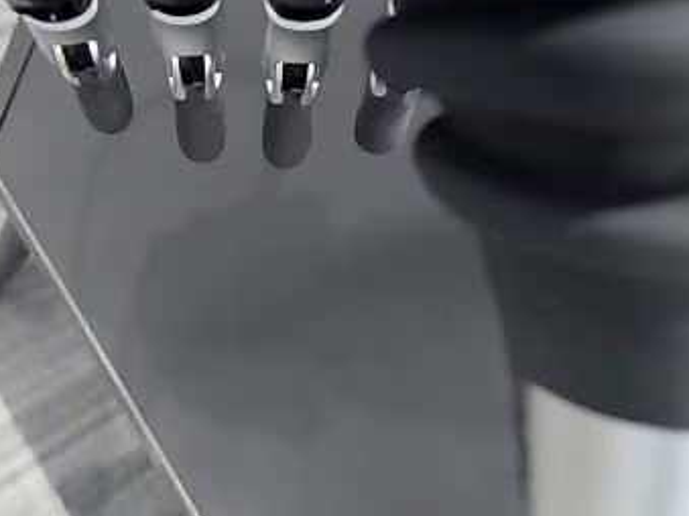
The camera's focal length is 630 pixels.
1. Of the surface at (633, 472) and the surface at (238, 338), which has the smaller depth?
the surface at (633, 472)
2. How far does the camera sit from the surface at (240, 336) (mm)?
365 mm
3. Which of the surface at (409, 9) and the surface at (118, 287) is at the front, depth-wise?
the surface at (409, 9)
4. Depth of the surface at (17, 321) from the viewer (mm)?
588 mm
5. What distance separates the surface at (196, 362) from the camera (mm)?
399 mm
